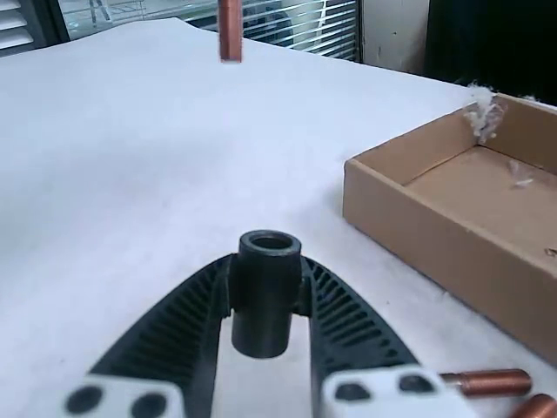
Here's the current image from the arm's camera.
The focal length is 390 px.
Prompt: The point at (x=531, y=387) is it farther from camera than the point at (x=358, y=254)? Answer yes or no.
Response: No.

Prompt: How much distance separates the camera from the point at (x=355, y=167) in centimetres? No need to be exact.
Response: 21

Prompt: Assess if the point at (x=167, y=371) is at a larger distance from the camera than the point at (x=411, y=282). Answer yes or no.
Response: No.

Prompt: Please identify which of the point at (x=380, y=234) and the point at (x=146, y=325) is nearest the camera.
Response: point at (x=146, y=325)

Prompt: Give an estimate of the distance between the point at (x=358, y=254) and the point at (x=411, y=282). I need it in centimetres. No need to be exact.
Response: 3

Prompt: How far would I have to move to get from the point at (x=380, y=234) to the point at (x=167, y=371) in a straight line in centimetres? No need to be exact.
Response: 16

